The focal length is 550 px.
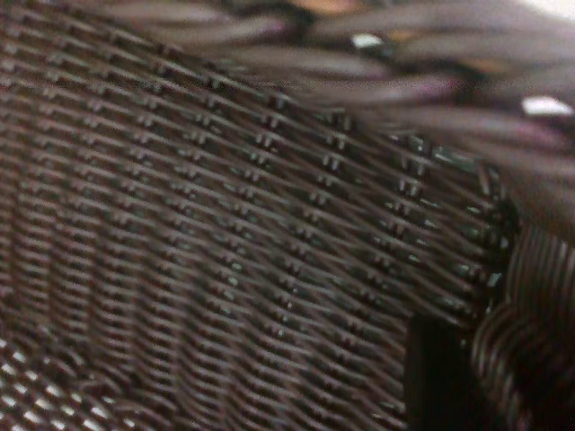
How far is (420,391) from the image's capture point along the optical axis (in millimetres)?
96

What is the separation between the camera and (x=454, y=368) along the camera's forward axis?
10.1 centimetres

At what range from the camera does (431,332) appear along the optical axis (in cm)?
11.4

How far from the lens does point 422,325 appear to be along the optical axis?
0.389ft

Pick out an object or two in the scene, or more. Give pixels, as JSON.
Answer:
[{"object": "woven wall", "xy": [225, 224]}]

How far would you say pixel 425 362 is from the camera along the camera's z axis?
103 mm
